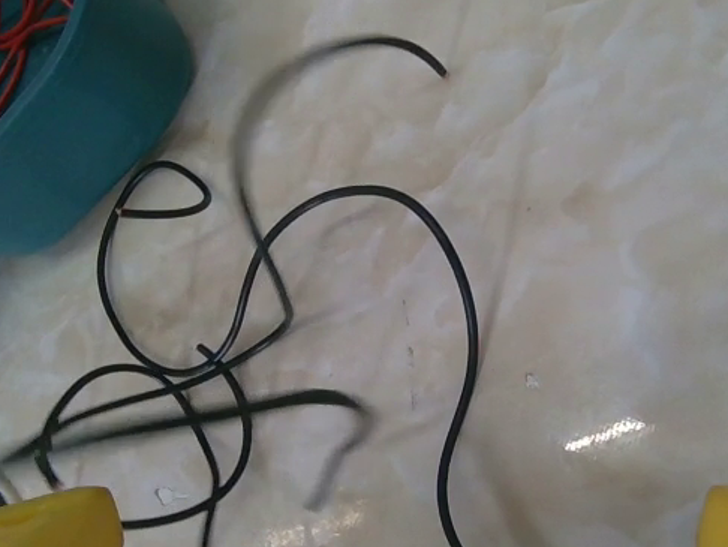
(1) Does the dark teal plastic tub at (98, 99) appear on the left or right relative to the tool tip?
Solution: left
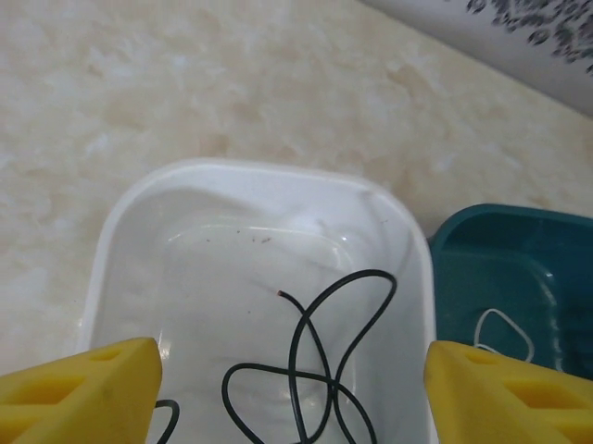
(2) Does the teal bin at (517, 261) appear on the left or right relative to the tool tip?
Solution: right
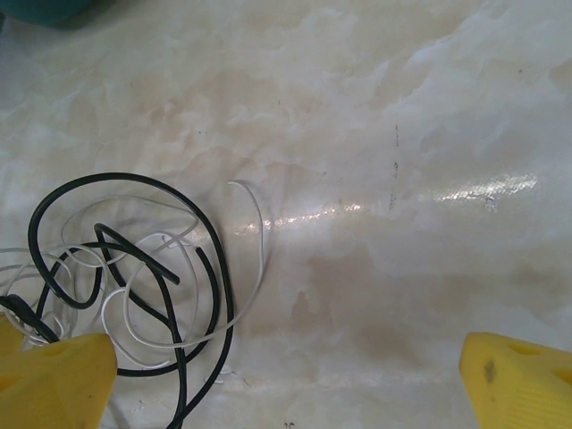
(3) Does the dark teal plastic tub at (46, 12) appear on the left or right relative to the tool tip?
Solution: left
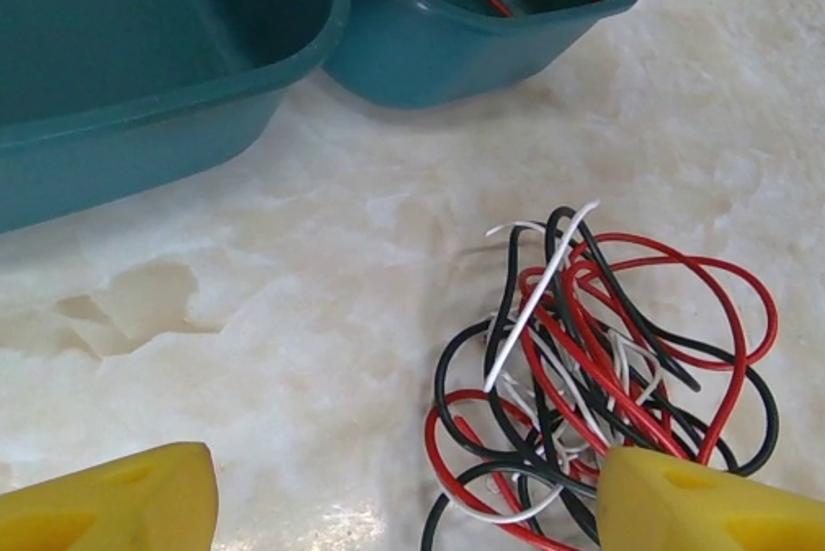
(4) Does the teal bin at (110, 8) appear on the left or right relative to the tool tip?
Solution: left
